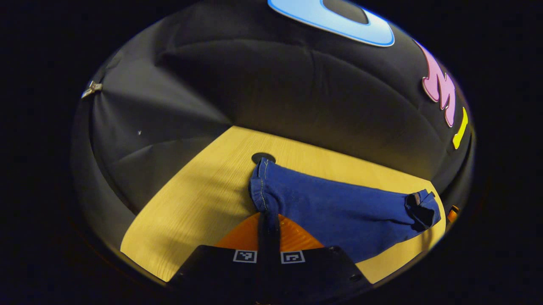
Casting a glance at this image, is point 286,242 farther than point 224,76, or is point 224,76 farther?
point 224,76

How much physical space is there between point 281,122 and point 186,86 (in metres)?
0.268

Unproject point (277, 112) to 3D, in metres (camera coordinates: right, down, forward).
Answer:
(0.006, -0.115, 0.307)

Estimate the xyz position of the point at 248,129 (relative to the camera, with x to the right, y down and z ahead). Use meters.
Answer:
(-0.073, -0.083, 0.380)

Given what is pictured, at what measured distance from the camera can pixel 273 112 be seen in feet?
1.022

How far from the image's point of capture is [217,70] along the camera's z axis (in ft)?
0.723

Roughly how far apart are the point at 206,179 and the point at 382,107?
0.405 metres

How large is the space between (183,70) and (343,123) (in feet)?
1.366

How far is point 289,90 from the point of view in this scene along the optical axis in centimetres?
25.2

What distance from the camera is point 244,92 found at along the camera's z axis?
0.885 ft

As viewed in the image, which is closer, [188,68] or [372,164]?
[188,68]

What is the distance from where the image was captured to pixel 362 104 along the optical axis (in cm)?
23.2

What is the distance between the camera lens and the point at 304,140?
1.206ft

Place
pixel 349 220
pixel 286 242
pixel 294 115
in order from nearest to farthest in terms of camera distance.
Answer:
pixel 286 242, pixel 349 220, pixel 294 115

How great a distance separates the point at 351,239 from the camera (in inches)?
6.47

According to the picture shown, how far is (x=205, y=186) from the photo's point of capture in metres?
0.218

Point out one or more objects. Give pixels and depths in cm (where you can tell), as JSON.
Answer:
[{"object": "desk", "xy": [190, 203], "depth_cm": 18.4}, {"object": "jeans", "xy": [339, 211], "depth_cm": 21.8}, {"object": "waist", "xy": [422, 208]}]

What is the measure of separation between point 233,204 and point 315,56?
1.077 ft
